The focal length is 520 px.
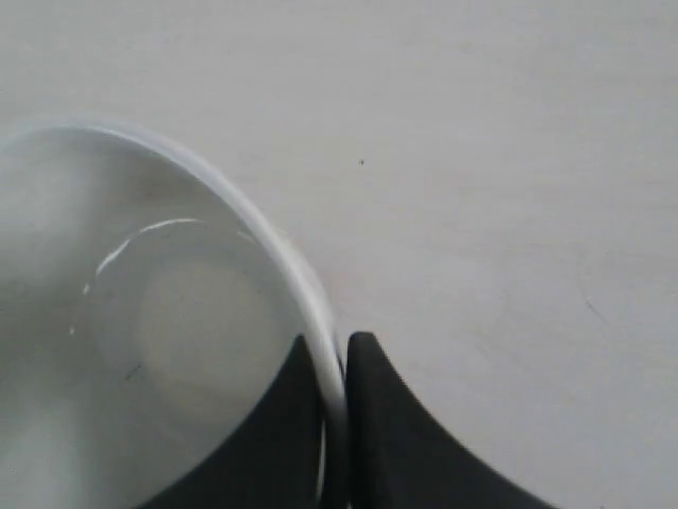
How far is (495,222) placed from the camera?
268 mm

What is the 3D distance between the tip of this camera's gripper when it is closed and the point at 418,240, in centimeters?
17.3

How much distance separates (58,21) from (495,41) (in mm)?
345

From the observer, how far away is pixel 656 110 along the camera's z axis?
243 millimetres

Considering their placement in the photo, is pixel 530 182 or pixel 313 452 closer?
pixel 313 452

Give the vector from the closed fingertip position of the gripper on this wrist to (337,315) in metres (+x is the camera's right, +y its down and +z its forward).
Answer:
(0.000, 0.016, 0.182)

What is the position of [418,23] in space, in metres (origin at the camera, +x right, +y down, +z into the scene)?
(0.046, -0.117, 0.294)

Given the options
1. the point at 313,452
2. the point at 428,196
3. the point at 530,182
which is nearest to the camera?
the point at 313,452

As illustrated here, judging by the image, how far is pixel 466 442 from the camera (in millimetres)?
268

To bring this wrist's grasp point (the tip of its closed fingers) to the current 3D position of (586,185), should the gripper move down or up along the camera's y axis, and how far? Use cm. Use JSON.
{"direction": "up", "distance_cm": 5.5}

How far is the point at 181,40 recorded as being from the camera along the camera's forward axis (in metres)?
0.366

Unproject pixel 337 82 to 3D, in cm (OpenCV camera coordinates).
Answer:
(0.0, -9.1, 31.3)

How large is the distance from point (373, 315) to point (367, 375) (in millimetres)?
201

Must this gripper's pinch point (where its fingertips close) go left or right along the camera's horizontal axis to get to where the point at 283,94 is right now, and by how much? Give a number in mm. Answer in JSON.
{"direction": "left", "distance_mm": 33}

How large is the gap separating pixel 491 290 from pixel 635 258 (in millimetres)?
66

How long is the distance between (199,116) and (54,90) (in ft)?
0.487

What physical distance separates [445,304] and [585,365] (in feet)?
0.231

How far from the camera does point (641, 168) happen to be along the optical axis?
0.244 metres

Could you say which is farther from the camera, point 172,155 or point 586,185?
point 172,155

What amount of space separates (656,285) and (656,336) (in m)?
0.023

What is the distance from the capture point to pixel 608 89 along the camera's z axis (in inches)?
9.92

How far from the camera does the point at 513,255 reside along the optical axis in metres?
0.264

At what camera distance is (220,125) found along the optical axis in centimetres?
34.6

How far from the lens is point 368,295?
0.295 m

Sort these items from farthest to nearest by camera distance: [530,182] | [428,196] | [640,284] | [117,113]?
1. [117,113]
2. [428,196]
3. [530,182]
4. [640,284]

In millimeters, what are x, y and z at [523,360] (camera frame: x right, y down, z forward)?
(92, 62, 259)

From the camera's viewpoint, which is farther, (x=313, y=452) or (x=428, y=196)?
(x=428, y=196)
